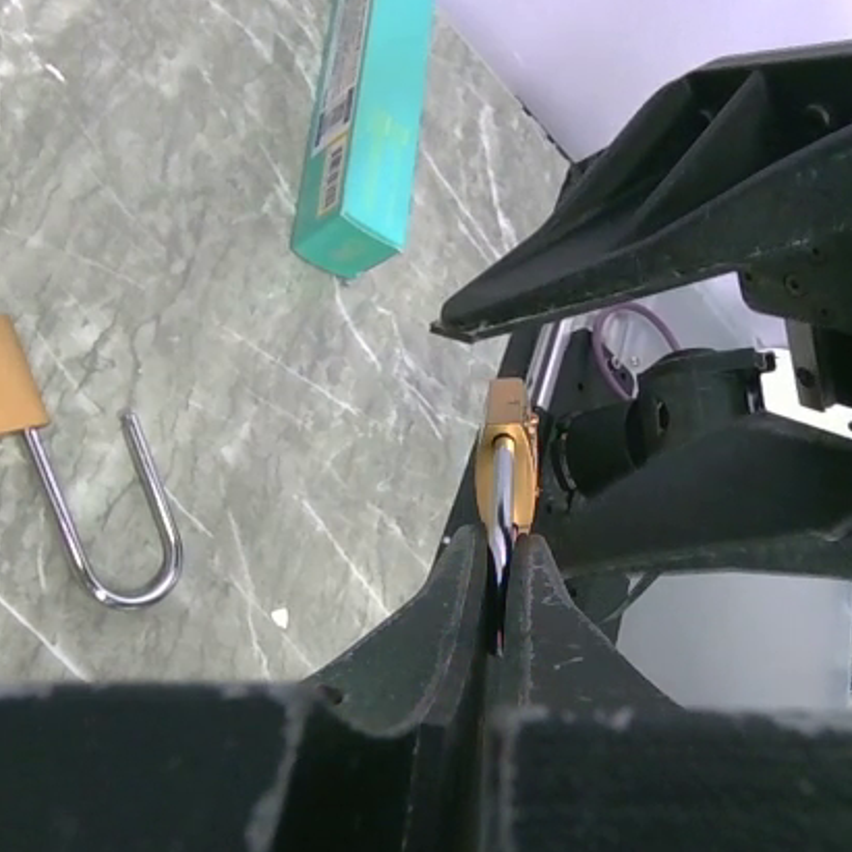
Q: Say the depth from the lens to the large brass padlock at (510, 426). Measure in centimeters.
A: around 16.4 cm
